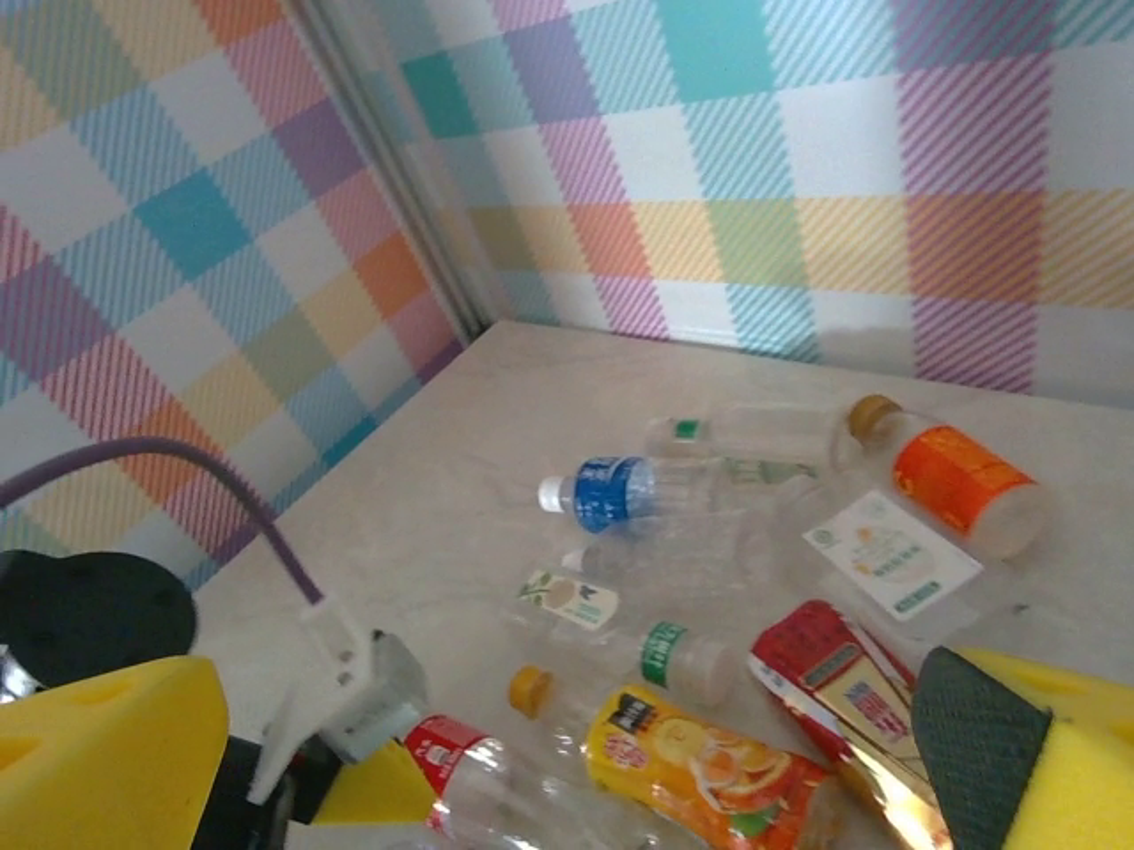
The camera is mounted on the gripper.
I need the width of the white-capped bottle at (580, 624). Roughly is fine. Say it as you would aloud.
Two inches
How much length does the white-capped bottle at (580, 624) have? Roughly is fine. Say it as you would aloud.
Six inches
Report the depth value at the orange cap at (528, 686). Roughly is fine. Say it as you would aloud.
Eighteen inches
Estimate the true distance between the orange cap at (528, 686) and the white-capped bottle at (580, 624). Roughly is fine. Say it as you would aloud.
Two inches
